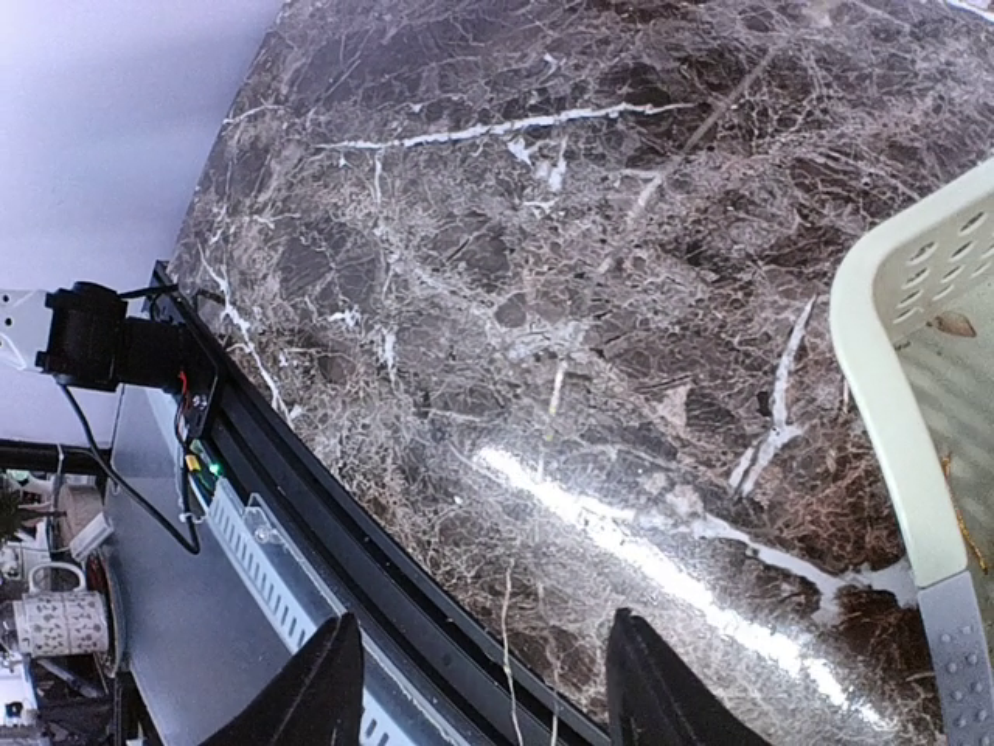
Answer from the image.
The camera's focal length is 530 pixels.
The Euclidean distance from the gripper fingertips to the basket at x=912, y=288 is 128 mm.
